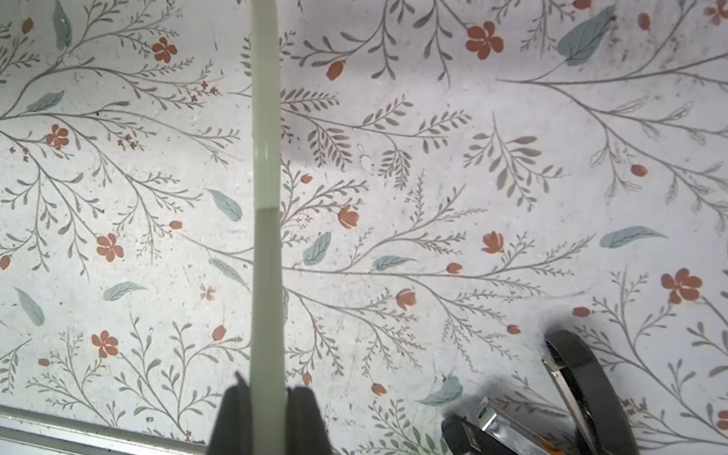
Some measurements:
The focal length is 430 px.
(1) Let me know the depth of the point at (689,161).
A) 26.3 cm
B) 13.7 cm
C) 7.1 cm
Solution: A
(2) What depth does the camera see the point at (353,33) at?
A) 23.5 cm
B) 65.4 cm
C) 14.1 cm
D) 39.2 cm
Solution: A
(3) From this vantage point, how far off is the point at (358,430)?
A) 29.5 cm
B) 7.3 cm
C) 14.6 cm
D) 59.3 cm
Solution: A
(4) What's the distance to the point at (35,301) from the camera position?
A) 26.3 cm
B) 76.8 cm
C) 44.9 cm
D) 131.2 cm
Solution: A
(5) Tell me how far into the scene the point at (621,343) sits, measured from the camera.
A) 87.8 cm
B) 28.7 cm
C) 50.2 cm
Solution: B
(6) I need to know if the point at (188,383) is closer than 60 cm to the camera.
A) Yes
B) No
Solution: A
